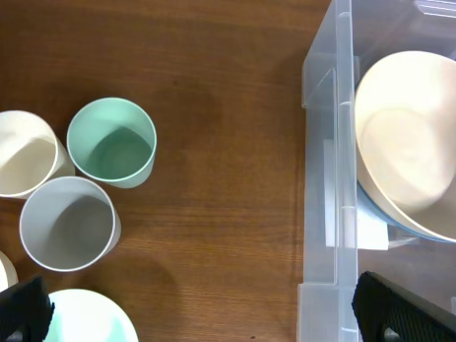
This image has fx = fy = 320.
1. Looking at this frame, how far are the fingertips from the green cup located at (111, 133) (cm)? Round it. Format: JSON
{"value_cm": 28}
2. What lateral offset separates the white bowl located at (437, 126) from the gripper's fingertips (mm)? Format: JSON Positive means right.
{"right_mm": 270}
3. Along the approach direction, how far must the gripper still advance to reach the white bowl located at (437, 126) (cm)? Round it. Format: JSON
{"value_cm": 29}
